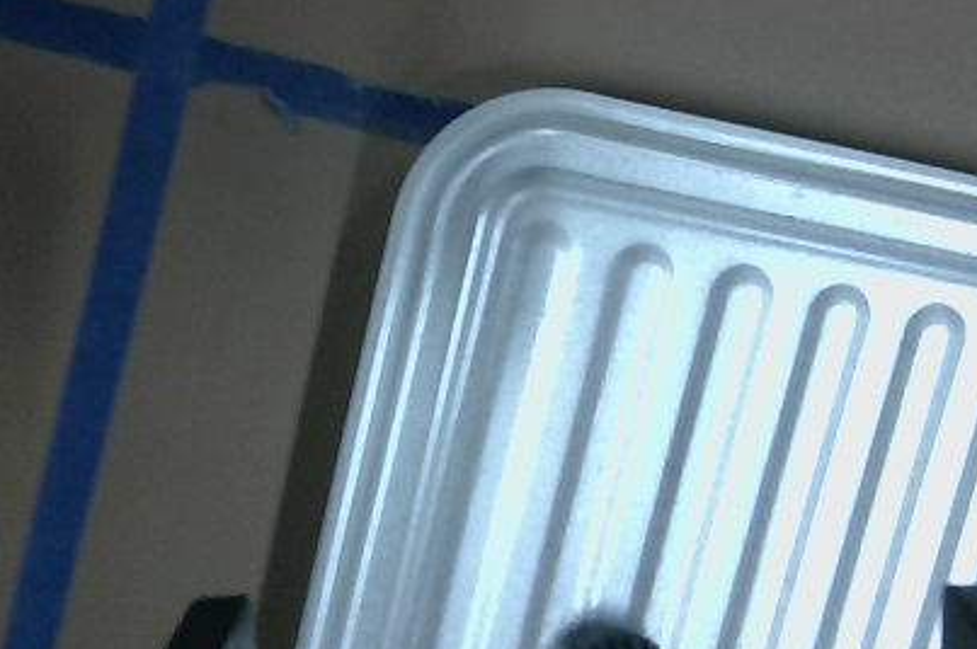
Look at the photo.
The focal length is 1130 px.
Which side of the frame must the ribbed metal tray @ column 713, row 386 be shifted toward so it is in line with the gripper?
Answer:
Left.
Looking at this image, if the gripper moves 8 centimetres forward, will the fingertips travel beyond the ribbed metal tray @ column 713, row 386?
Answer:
Yes.
